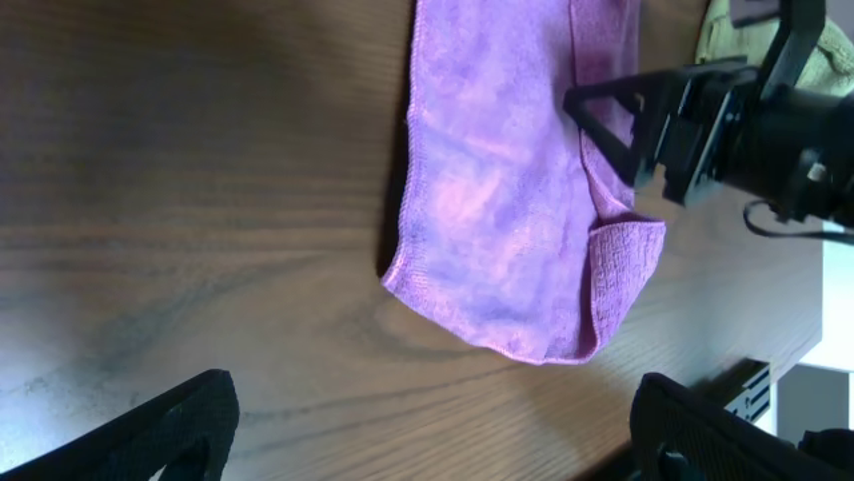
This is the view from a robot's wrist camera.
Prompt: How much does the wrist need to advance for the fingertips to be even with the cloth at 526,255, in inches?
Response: about 7.3 inches

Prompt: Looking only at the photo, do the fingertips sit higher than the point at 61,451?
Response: yes

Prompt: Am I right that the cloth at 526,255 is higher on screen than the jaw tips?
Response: yes

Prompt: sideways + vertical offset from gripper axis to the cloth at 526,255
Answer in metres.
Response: 0.065 metres right, then 0.064 metres down

